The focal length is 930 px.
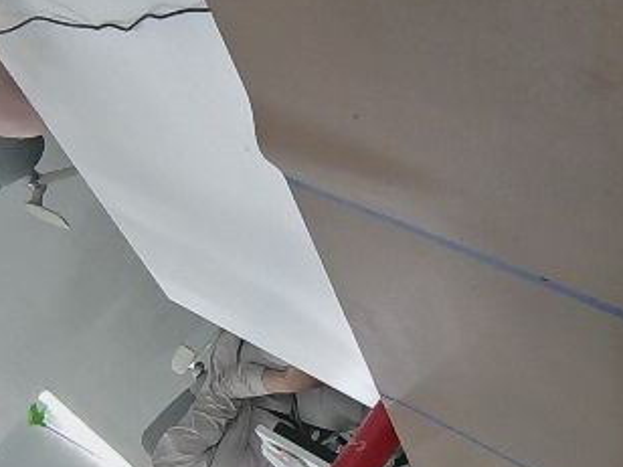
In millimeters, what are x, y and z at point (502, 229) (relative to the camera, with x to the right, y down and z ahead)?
(141, -3, 686)

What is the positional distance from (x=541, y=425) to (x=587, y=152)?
430 millimetres

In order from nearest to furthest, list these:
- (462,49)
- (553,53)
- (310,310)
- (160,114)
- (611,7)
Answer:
(611,7), (553,53), (462,49), (160,114), (310,310)

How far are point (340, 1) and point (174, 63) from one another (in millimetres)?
485

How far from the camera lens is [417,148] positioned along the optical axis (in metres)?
0.676

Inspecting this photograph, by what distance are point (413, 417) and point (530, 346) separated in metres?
0.373

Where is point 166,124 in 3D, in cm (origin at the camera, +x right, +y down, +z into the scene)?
(-17.9, -13.4, 119.2)

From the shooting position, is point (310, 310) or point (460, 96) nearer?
point (460, 96)

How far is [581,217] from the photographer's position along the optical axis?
614 mm

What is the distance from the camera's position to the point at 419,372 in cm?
101.5

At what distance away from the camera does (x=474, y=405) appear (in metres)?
0.981

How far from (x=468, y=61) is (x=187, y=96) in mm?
583

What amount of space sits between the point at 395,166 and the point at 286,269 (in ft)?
2.044

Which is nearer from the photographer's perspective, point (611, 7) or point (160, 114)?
point (611, 7)

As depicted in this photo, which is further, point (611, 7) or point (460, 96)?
point (460, 96)

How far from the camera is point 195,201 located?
1341 mm

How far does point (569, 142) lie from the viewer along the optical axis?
22.19 inches

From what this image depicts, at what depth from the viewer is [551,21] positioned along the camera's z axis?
50.1 centimetres

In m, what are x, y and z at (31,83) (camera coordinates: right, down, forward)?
(-0.399, -0.212, 1.385)

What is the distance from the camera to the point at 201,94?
1.073 m

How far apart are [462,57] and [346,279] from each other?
401 mm

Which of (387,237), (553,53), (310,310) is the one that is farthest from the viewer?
(310,310)

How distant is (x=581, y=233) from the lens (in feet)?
2.051
